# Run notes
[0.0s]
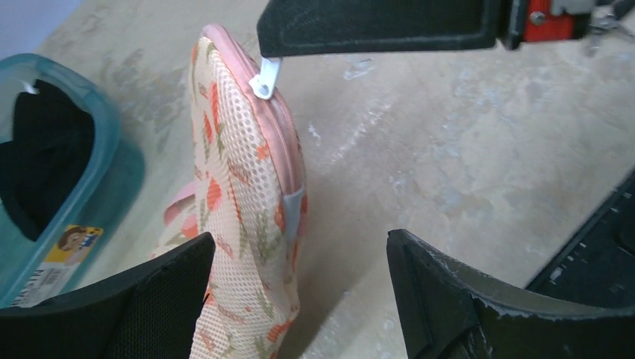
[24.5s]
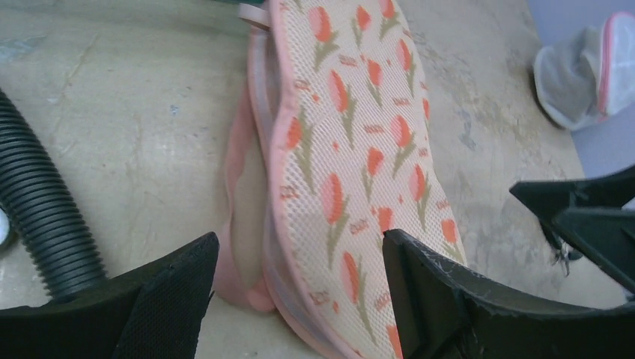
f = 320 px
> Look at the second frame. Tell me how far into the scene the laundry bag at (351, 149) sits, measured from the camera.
Roughly 211 millimetres.
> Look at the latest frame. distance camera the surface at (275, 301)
Roughly 203 millimetres from the viewpoint.
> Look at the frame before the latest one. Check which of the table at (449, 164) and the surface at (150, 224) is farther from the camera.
It would be the surface at (150, 224).
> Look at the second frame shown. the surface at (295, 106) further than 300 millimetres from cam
No.
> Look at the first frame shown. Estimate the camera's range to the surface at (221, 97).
Close to 139 millimetres.
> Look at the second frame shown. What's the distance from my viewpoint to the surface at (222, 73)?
About 245 millimetres.
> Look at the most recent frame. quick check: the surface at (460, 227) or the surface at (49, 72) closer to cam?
Closer: the surface at (49, 72)
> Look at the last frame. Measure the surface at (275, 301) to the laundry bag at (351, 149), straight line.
Roughly 109 millimetres in a straight line.
